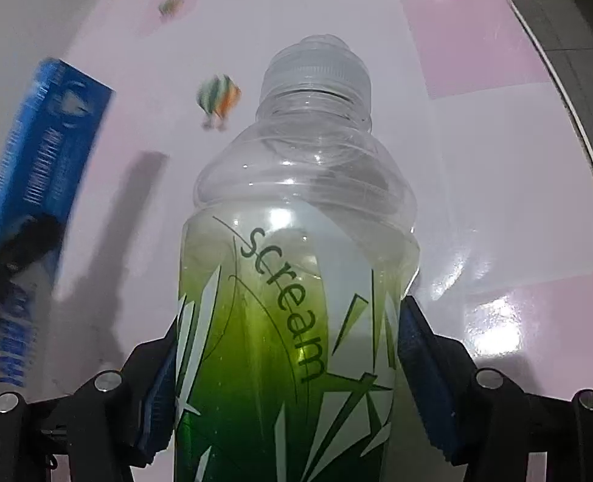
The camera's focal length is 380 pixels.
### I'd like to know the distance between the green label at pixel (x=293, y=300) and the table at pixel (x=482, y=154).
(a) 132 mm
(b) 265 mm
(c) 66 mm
(a)

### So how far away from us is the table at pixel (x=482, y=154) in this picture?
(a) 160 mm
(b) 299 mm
(a)

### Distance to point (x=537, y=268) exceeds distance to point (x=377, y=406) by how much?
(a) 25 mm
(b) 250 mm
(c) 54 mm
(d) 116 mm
(c)

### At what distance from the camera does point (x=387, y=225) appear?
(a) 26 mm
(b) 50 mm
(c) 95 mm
(c)

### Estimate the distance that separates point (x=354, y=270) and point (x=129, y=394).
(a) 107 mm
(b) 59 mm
(b)

